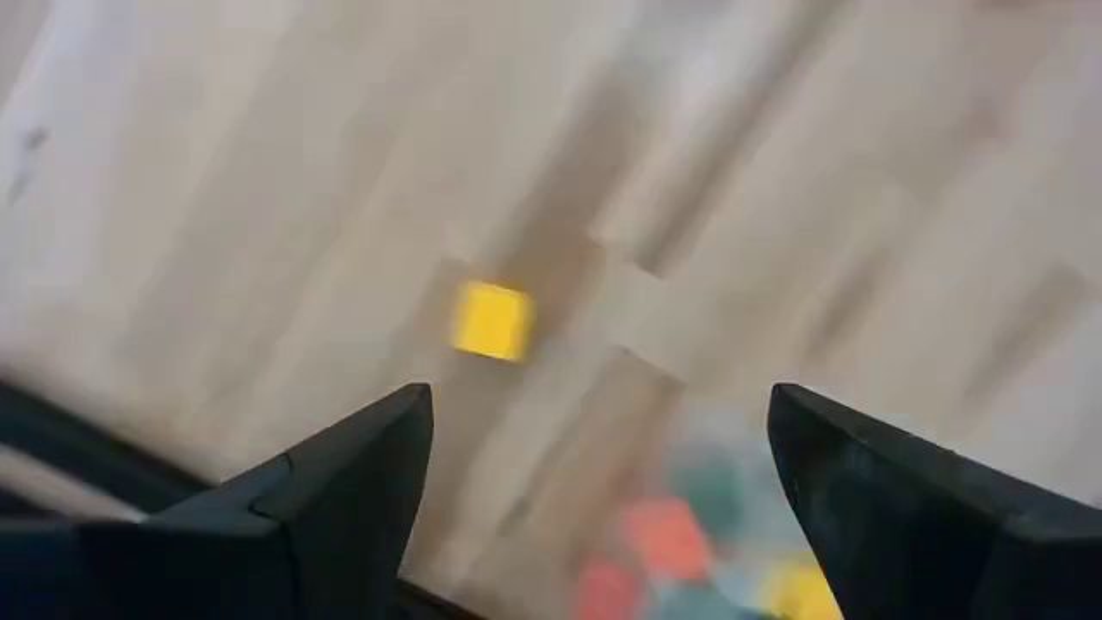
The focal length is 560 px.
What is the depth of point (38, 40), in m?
0.257
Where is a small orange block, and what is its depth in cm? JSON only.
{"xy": [667, 541], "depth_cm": 33.1}
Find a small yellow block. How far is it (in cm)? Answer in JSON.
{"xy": [495, 309], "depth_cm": 27.0}
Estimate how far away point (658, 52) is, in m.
0.279
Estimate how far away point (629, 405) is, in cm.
31.3
